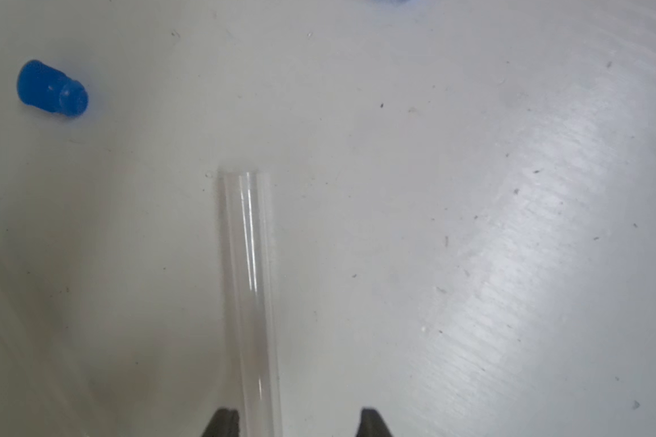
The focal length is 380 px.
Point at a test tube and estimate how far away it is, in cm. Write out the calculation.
Position in the image: (16, 315)
Endpoints: (0, 340), (46, 312)
Apparent size = sqrt((46 - 0)**2 + (340 - 312)**2) = 54 px
Real size ~ 2.4 cm
Depth = focal length * real size / apparent size = 380 * 2.4 / 54 = 16.9 cm
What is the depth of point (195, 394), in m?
0.16
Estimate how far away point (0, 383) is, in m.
0.16
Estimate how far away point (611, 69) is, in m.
0.14
